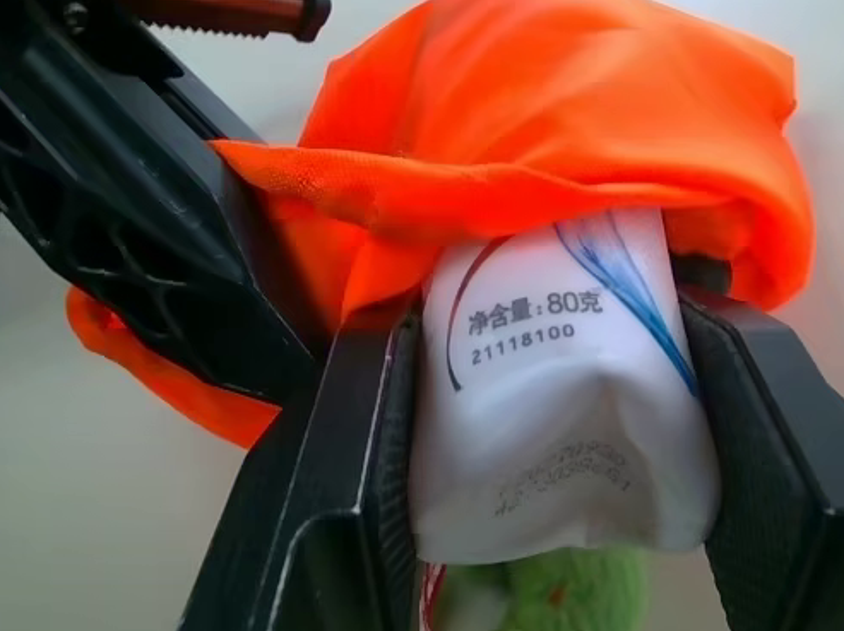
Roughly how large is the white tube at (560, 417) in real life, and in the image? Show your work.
Physical size ~ 3.8 cm
Endpoints: (548, 228), (569, 546)
Apparent size = sqrt((569 - 548)**2 + (546 - 228)**2) = 319 px
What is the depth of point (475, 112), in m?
0.11
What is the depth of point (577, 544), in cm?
8.2
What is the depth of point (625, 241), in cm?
8.6
